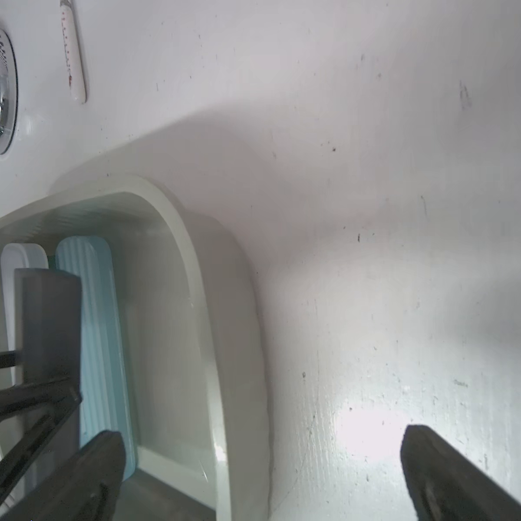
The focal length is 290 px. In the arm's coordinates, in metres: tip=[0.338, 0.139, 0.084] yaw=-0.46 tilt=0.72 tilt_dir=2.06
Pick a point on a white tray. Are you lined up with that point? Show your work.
White tray: pixel (166, 330)
Spot straight below the gripper: (326, 365)
Error right in the image ≈ -0.118 m
Error up in the image ≈ 0.000 m
Image right, in the arm's axes = (cos(yaw), sin(yaw)) = (cos(-0.46), sin(-0.46)) = (0.896, -0.444)
Image up, in the arm's axes = (-sin(yaw), cos(yaw)) = (0.444, 0.896)
Move = error right * image right + error up * image up = -0.118 * (0.896, -0.444) + 0.000 * (0.444, 0.896) = (-0.106, 0.052) m
Target = tip + move = (0.338, 0.139) + (-0.106, 0.052) = (0.232, 0.191) m
Length of the move = sqrt((-0.106)^2 + 0.052^2) = 0.118 m
Lined up (within 0.02 m)? 0.118 >= 0.02, so no
